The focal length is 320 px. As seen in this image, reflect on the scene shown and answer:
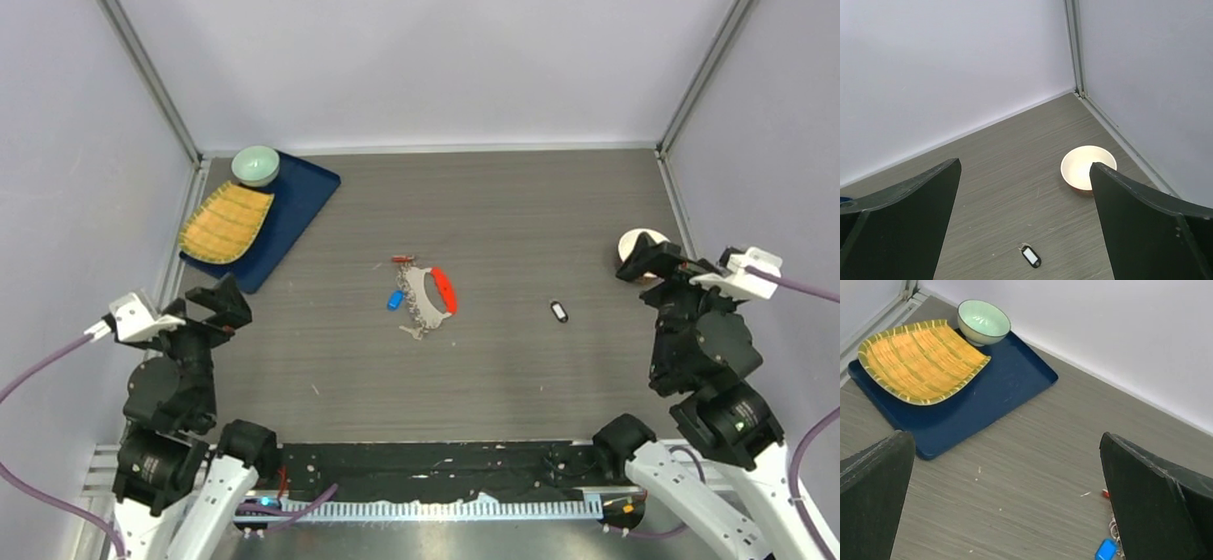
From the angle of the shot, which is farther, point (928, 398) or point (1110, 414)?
point (1110, 414)

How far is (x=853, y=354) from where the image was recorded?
521 millimetres

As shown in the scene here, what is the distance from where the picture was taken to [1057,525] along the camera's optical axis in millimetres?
494

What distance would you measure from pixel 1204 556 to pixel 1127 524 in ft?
0.15

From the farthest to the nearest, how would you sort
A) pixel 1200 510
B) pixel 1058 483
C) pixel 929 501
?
pixel 1058 483, pixel 929 501, pixel 1200 510

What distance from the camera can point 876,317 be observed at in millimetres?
606

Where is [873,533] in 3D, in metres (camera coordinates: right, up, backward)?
(-0.050, -0.037, -0.106)

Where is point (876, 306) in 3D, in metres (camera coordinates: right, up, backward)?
(-0.291, 0.219, -0.601)

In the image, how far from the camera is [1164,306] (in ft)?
2.17

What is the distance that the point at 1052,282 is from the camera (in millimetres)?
672

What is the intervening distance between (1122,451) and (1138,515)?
2.4cm

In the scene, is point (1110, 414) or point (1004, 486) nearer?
point (1004, 486)

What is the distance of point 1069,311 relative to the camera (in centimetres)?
71.1

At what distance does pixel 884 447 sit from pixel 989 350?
1.860 ft

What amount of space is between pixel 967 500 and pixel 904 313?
428mm

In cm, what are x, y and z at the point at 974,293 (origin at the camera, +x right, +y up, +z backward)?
(-11.9, 29.0, -72.2)

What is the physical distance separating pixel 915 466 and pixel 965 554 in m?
0.14

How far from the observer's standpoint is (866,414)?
465mm

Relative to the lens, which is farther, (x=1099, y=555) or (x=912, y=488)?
(x=1099, y=555)

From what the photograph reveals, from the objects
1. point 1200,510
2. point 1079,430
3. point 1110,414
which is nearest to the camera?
point 1200,510

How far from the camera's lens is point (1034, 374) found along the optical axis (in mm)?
678

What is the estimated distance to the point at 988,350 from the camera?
667 mm

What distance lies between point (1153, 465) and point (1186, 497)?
2.2 cm
